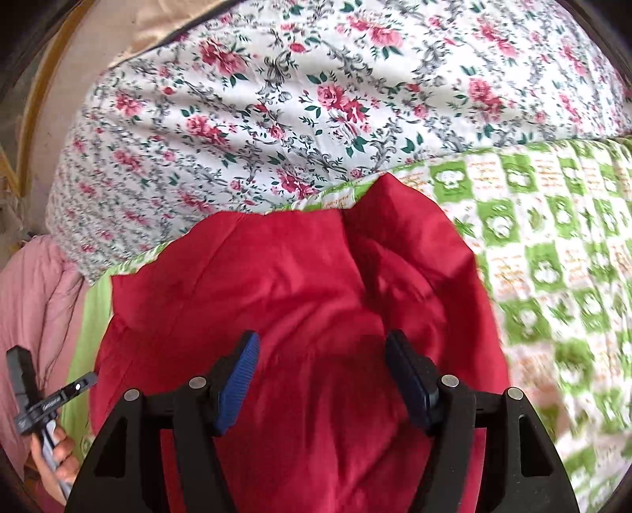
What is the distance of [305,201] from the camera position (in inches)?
10.87

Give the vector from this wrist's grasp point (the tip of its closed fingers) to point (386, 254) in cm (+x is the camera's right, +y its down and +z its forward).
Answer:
(3.9, -4.6, 1.6)

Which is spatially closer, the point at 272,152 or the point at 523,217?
the point at 523,217

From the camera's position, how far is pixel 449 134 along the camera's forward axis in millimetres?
199

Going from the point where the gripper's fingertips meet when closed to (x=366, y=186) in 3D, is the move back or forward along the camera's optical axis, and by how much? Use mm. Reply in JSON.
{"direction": "forward", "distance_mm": 109}

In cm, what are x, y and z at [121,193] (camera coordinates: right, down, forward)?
(-31.9, -12.4, 27.8)

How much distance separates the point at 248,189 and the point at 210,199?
6.0cm

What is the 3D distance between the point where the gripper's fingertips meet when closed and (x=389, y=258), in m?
0.061

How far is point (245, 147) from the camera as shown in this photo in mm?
232

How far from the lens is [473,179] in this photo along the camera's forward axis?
18.8 cm

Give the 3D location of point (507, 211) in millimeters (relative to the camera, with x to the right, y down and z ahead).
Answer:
(172, -54, 169)

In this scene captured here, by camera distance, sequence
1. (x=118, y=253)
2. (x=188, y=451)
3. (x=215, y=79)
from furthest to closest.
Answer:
(x=118, y=253) → (x=215, y=79) → (x=188, y=451)

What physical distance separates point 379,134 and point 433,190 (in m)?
0.078

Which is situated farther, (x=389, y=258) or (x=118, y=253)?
(x=118, y=253)

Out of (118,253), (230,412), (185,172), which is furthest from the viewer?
(118,253)

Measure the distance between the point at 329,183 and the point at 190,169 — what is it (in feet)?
0.584

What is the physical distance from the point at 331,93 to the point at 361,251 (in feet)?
0.523

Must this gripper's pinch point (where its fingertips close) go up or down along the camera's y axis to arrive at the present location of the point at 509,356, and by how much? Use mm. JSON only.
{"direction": "down", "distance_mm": 25}

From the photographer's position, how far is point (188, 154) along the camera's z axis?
0.789 feet

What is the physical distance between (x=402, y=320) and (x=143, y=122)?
1.117ft

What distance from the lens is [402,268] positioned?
0.448 feet

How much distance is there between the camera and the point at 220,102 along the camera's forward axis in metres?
0.190

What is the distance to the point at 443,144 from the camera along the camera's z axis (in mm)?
208

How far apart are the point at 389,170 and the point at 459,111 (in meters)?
0.105

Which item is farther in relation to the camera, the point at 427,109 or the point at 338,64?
the point at 427,109

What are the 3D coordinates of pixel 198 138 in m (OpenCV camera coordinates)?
(-0.138, -0.150, 0.222)

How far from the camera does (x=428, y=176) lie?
0.686ft
